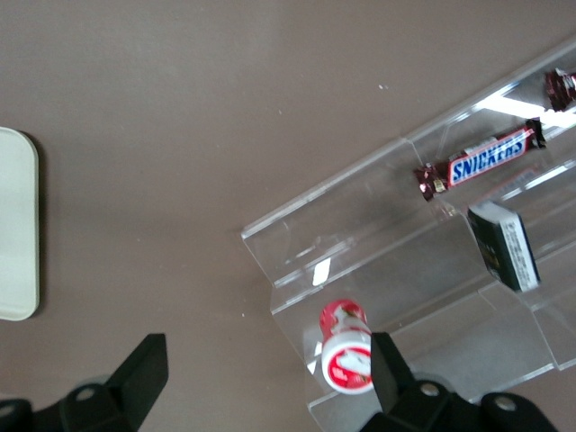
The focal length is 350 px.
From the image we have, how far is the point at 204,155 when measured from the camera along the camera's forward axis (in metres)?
0.432

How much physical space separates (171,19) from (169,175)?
182 mm

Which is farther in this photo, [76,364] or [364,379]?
[76,364]

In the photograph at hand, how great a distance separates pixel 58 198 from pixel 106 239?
8.1cm

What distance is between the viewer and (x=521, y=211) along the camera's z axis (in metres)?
0.433

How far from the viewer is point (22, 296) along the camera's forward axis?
480 mm

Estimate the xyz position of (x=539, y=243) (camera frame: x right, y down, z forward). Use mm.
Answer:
(318, 35, 441)

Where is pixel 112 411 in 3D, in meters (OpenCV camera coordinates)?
(-0.045, 0.049, 0.087)

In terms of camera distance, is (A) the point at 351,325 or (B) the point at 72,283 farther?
(B) the point at 72,283

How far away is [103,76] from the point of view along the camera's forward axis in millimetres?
413

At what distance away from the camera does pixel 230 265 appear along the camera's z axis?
467 mm

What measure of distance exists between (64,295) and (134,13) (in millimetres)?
383

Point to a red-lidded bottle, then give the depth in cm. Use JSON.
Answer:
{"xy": [346, 359], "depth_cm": 30.1}

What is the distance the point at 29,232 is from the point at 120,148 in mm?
176

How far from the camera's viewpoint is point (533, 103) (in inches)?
16.00

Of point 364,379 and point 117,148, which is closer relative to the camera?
point 364,379

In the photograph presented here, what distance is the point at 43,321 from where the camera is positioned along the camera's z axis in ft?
1.623

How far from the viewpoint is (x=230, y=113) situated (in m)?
0.420
